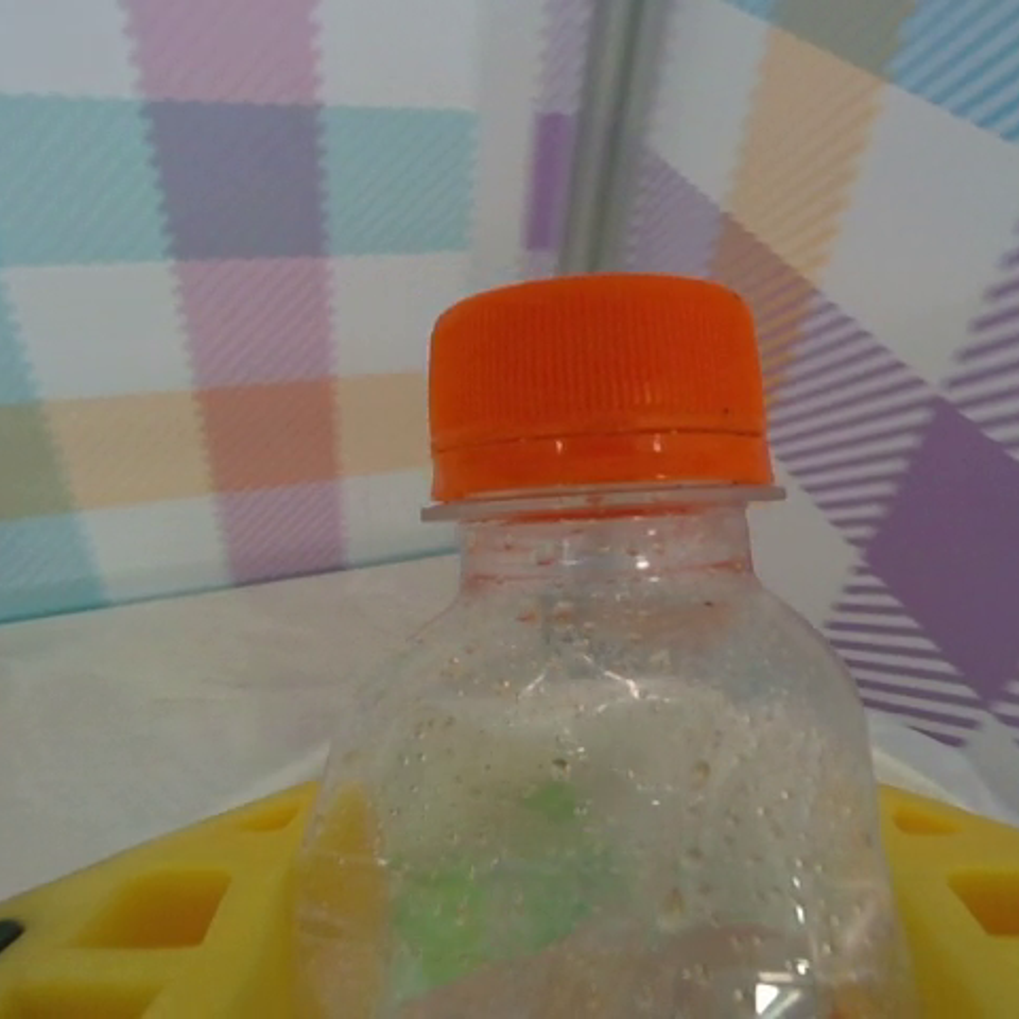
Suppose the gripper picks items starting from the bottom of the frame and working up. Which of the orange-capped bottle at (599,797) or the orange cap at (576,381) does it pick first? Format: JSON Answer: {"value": "the orange-capped bottle"}
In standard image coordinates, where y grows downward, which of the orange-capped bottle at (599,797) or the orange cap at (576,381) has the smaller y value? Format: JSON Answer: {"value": "the orange cap"}
